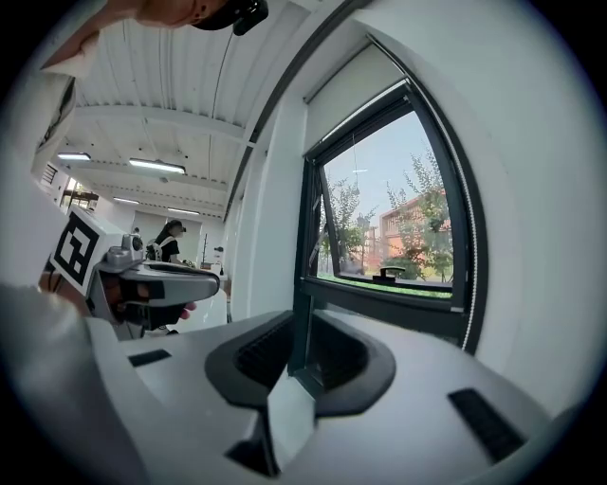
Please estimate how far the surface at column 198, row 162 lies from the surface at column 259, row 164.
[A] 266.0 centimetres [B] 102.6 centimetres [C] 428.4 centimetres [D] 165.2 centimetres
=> D
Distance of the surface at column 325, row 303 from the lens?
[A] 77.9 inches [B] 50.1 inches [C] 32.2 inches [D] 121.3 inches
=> C
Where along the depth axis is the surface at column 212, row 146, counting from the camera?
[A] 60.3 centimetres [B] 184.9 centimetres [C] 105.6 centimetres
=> B
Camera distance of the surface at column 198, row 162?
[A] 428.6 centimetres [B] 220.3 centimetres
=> B
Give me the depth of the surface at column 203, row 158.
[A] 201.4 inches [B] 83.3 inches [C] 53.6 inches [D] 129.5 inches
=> B
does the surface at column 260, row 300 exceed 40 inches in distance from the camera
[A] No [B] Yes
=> A
